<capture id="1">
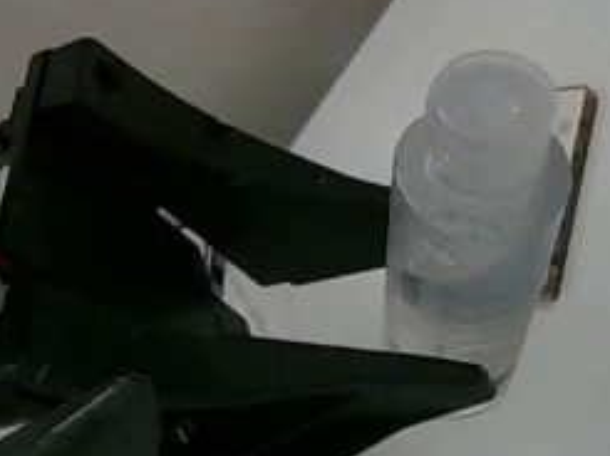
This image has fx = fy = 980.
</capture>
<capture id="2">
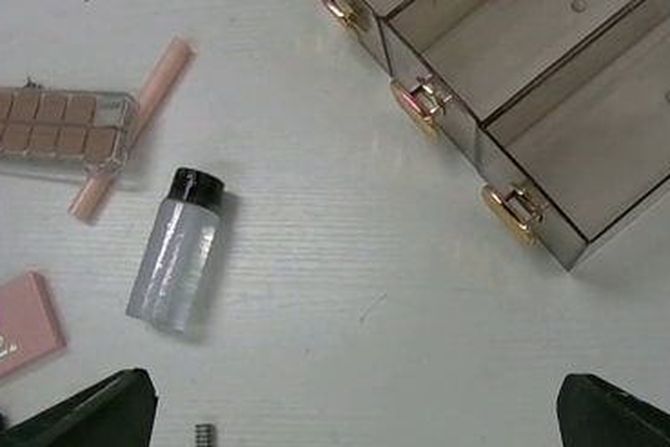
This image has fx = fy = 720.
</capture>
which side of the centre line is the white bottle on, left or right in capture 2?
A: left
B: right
A
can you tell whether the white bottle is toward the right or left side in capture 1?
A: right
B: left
A
